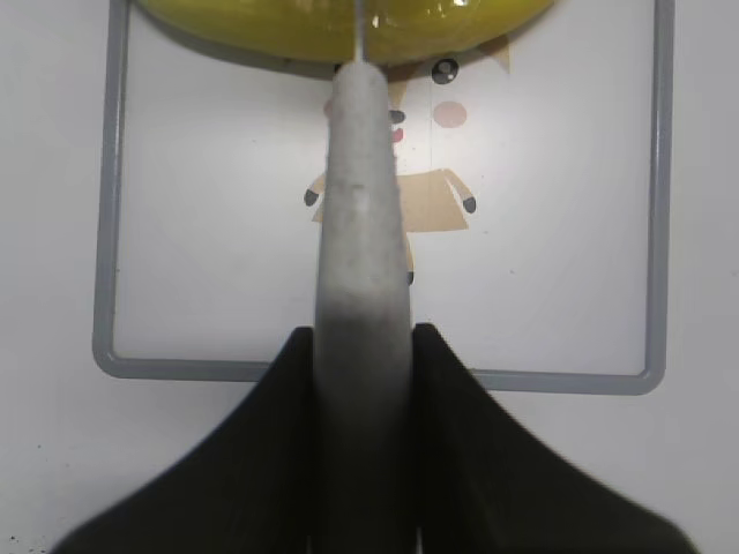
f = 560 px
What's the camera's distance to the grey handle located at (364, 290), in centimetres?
It's 9.9 cm away.
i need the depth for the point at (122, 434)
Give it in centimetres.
Looks like 23.2 cm.
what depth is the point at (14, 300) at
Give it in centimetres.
23.2 cm, roughly.
